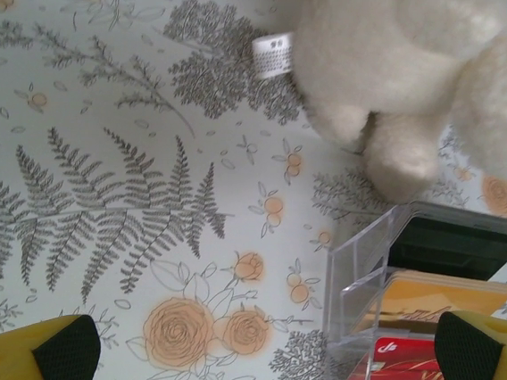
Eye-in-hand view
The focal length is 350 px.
Vertical direction of the cream plush located at (417,68) from the cards located at (390,367) in the frame: up
The correct sideways move for the gripper to avoid the cream plush located at (417,68) is to the left.
Best lateral move for the gripper to clear the cards located at (390,367): left.
